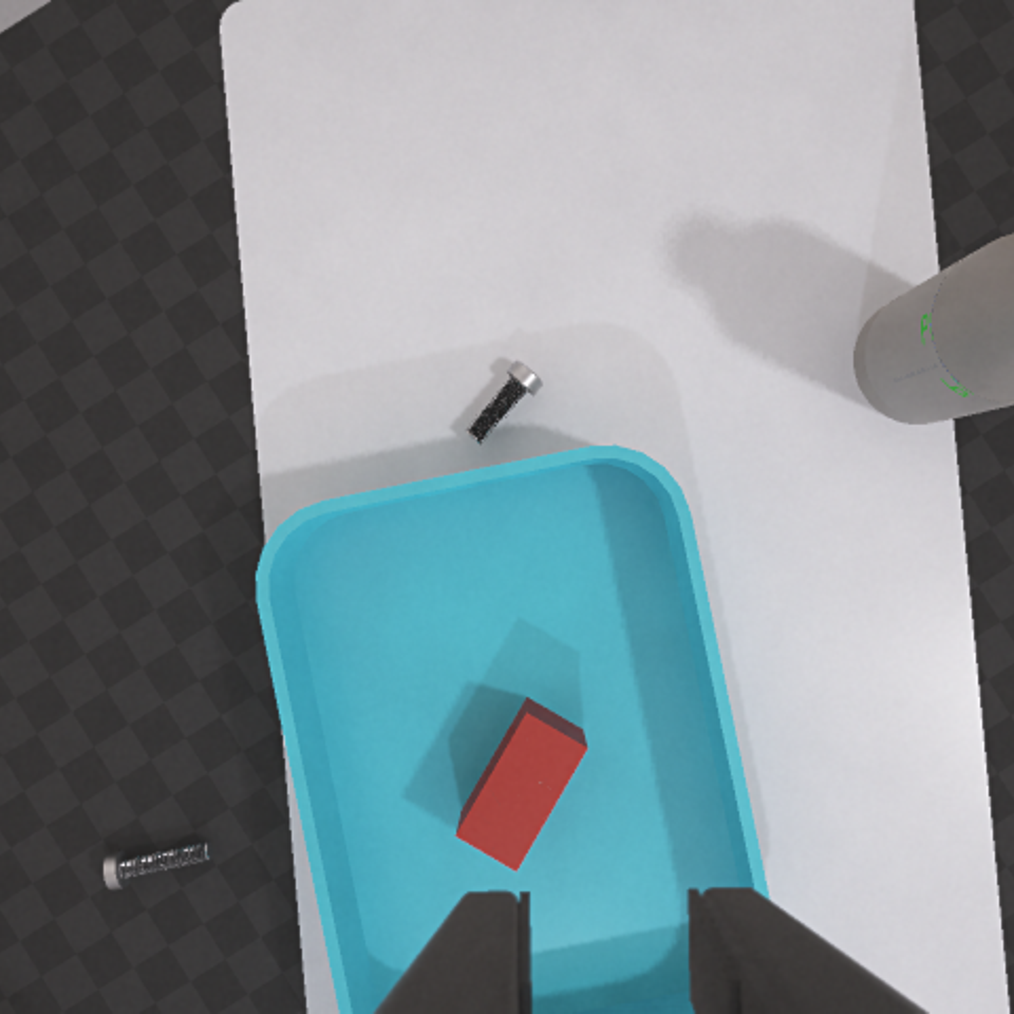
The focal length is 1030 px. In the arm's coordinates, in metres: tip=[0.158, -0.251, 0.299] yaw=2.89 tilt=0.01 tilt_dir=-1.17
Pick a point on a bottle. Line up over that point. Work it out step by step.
Bottle: pixel (1004, 326)
Spot straight below the gripper: (555, 646)
Gap right in the picture ≈ 0.137 m
Gap up in the picture ≈ 0.111 m
Picture right, in the arm's axes = (cos(yaw), sin(yaw)) = (cos(2.89), sin(2.89)) = (-0.969, 0.249)
Picture up, in the arm's axes = (-sin(yaw), cos(yaw)) = (-0.249, -0.969)
Move = gap right * picture right + gap up * picture up = 0.137 * (-0.969, 0.249) + 0.111 * (-0.249, -0.969) = (-0.160, -0.073) m
New position = tip + move = (0.158, -0.251) + (-0.160, -0.073) = (-0.002, -0.324) m
Length of the move = sqrt((-0.160)^2 + (-0.073)^2) = 0.176 m
Lined up already (within 0.02 m)? 0.176 >= 0.02, so no
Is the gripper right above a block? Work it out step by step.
Block: pixel (522, 784)
Spot straight below the gripper: (555, 646)
Gap right in the picture ≈ -0.014 m
Gap up in the picture ≈ -0.048 m
Picture right, in the arm's axes = (cos(yaw), sin(yaw)) = (cos(2.89), sin(2.89)) = (-0.969, 0.249)
Picture up, in the arm's axes = (-sin(yaw), cos(yaw)) = (-0.249, -0.969)
Move = gap right * picture right + gap up * picture up = -0.014 * (-0.969, 0.249) + (-0.048) * (-0.249, -0.969) = (0.026, 0.043) m
New position = tip + move = (0.158, -0.251) + (0.026, 0.043) = (0.184, -0.208) m
Length of the move = sqrt(0.026^2 + 0.043^2) = 0.050 m
Lined up (within 0.02 m)? 0.050 >= 0.02, so no
